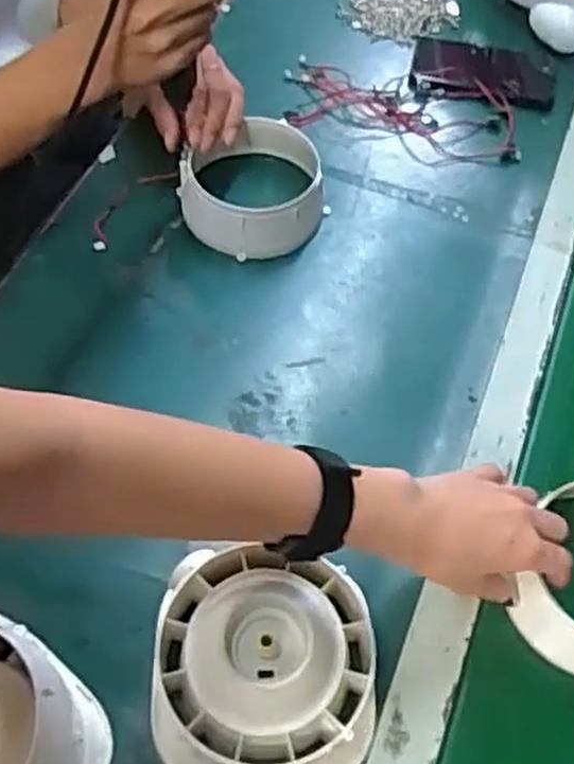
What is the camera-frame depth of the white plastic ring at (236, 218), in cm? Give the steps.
Edges: (177, 189), (324, 189)
Real size across the view ≈ 12.9 cm
Size in the image = 324 − 177 = 147 px
Focal length ≈ 850 px
Depth = focal length × real size / size in the image = 850 × 12.9 / 147 = 74.6 cm
